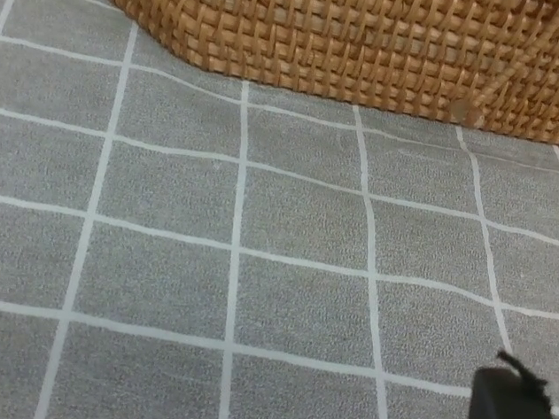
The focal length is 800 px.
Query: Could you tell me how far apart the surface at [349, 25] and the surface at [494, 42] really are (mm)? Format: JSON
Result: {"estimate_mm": 59}
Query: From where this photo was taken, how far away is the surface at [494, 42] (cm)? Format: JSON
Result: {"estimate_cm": 32.3}
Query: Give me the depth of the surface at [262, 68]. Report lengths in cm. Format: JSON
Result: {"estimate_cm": 32.8}
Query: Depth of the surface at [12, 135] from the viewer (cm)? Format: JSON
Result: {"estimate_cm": 27.2}
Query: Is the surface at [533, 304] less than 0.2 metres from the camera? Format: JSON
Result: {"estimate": false}
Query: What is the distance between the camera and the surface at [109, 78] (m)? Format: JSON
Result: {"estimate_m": 0.308}
